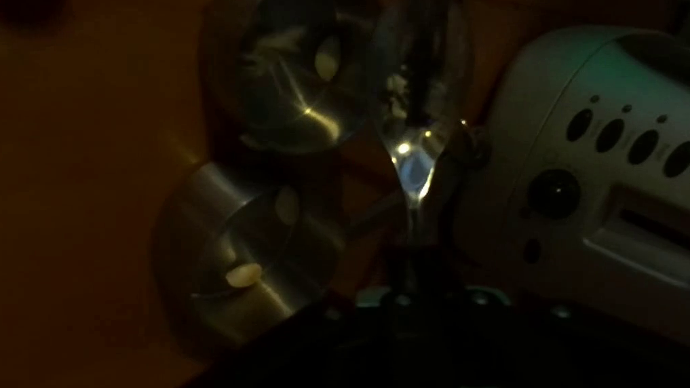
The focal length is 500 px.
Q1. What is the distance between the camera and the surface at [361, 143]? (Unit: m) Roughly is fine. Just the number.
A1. 0.24

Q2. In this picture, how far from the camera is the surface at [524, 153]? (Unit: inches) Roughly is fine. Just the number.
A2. 10

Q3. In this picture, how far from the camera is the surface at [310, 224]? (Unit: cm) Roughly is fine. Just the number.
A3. 21

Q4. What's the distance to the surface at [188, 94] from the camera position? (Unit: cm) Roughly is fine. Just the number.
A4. 17

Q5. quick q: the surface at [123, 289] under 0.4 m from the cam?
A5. yes

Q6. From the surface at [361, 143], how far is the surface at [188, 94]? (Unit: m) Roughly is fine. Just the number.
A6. 0.09

